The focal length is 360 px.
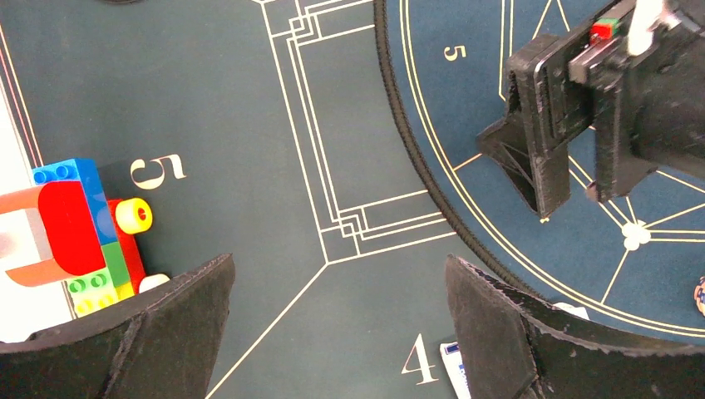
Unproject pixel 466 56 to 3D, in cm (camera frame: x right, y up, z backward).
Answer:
(8.6, 11.6, -28.3)

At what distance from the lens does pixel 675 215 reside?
0.951 feet

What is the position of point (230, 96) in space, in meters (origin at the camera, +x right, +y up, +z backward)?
(-0.104, 0.087, -0.291)

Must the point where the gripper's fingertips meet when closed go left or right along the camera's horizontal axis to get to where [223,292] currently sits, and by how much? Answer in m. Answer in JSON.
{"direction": "left", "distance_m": 0.043}

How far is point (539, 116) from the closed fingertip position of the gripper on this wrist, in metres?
0.106

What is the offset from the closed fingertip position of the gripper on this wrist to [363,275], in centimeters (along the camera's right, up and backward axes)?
(1.3, -3.7, -15.2)

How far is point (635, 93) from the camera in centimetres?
14.3

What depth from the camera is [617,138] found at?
0.153 m

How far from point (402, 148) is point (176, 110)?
18.9 centimetres

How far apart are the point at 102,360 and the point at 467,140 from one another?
271 millimetres

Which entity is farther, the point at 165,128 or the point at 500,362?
the point at 165,128

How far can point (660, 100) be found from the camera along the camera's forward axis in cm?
14.2

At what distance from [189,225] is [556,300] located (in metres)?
0.315

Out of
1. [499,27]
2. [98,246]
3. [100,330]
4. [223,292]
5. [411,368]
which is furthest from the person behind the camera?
[411,368]

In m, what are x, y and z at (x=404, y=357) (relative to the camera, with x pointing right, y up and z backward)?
(0.040, -0.132, -0.305)

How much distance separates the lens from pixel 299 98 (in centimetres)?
29.0

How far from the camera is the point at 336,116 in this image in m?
0.291

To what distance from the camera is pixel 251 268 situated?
0.301 metres

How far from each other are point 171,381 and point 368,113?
236 millimetres

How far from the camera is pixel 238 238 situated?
0.983 feet

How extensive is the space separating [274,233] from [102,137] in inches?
6.48

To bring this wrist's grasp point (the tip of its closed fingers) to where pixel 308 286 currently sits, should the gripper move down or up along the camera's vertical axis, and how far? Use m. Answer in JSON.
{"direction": "down", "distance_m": 0.046}

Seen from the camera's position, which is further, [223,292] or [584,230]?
[584,230]

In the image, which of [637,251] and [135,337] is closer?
[135,337]

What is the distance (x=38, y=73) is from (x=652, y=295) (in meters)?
0.542

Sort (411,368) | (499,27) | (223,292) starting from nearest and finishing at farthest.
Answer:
(223,292) → (499,27) → (411,368)

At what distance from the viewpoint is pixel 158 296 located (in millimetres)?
96
